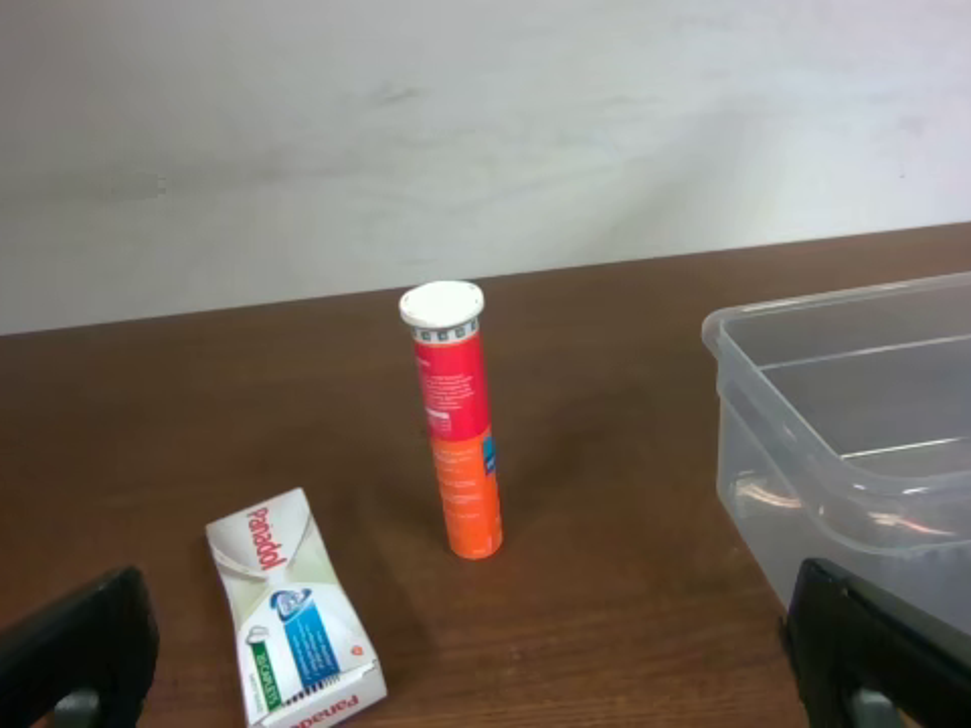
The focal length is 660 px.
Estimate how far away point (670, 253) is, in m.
0.64
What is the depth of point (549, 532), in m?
0.34
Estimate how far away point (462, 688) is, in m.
0.27
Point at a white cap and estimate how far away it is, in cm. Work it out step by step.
Position in the image: (442, 304)
Opposite edges: (399, 305), (482, 305)
Size in pixels = 482 - 399 = 83 px
True size ≈ 3.4 cm
Distance from the camera = focal length * true size / size in pixels = 660 * 3.4 / 83 = 27.0 cm
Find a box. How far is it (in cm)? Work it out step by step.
Position in the image: (306, 656)
Opposite edges: (235, 638), (344, 594)
Size in pixels = sqrt((344 - 235)^2 + (638 - 594)^2) = 118 px
True size ≈ 4.5 cm
Distance from the camera = focal length * true size / size in pixels = 660 * 4.5 / 118 = 25.2 cm
